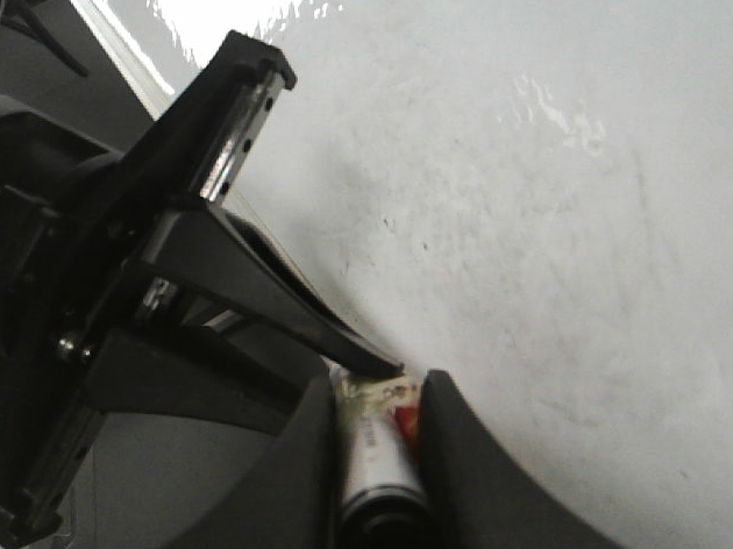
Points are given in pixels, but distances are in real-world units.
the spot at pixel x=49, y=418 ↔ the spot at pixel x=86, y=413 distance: 10 millimeters
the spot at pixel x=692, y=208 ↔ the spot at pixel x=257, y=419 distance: 135 millimeters
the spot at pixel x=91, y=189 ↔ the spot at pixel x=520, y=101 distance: 143 millimeters
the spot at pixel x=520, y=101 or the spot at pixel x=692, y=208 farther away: The spot at pixel x=520, y=101
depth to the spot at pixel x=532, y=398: 202 millimeters
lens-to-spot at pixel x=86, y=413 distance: 172 millimeters
